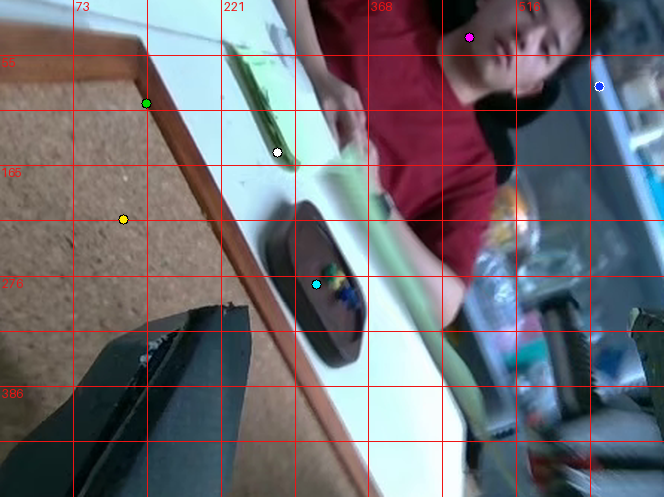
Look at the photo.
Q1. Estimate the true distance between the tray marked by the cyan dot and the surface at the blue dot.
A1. 996 millimeters

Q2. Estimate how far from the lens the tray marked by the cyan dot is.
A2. 344 millimeters

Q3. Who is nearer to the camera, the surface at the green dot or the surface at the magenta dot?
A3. The surface at the green dot

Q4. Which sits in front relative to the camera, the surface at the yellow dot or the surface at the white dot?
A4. The surface at the yellow dot

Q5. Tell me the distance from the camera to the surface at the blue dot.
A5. 1119 millimeters

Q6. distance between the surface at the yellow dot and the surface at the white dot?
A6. 219 millimeters

